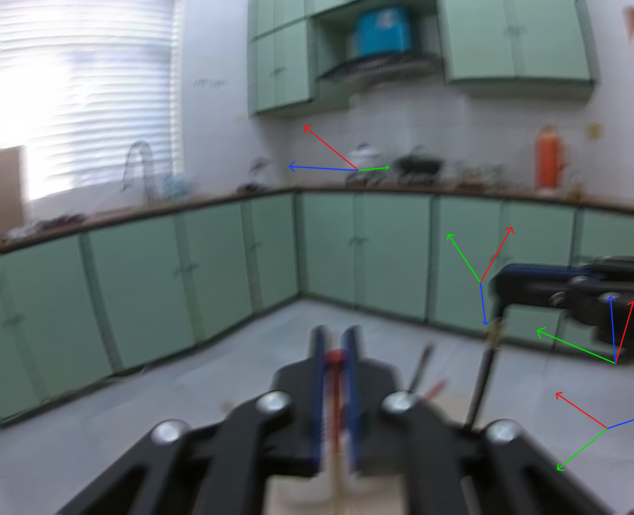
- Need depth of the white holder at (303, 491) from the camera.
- 0.34 m
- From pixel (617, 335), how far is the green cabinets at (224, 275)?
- 1.85 m
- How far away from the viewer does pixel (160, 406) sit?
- 1.25 m
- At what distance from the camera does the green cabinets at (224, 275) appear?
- 1.82 m
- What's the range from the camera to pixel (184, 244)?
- 1.59 m
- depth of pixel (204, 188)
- 2.27 m
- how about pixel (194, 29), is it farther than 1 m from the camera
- yes
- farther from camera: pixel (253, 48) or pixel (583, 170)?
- pixel (253, 48)
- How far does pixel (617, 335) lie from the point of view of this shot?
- 0.08 m
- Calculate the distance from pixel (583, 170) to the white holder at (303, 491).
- 2.09 m
